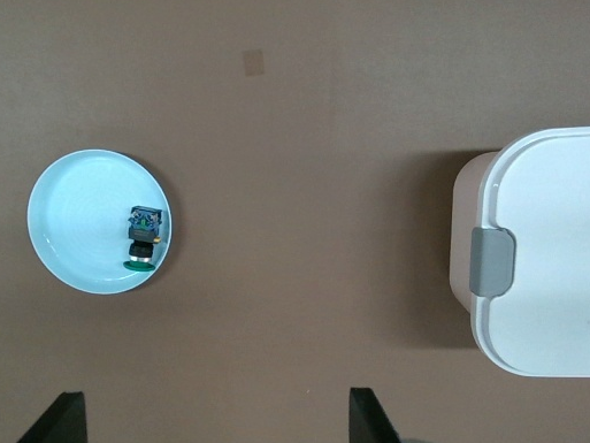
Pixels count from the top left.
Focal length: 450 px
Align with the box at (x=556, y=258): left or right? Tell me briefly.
With respect to the fingers, the box at (x=556, y=258) is located on the right.
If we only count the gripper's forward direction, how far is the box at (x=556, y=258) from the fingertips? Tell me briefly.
The gripper's remaining advance to be level with the box at (x=556, y=258) is 24.3 centimeters.
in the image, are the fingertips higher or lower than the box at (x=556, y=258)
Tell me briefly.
In the image, the fingertips appear lower than the box at (x=556, y=258).
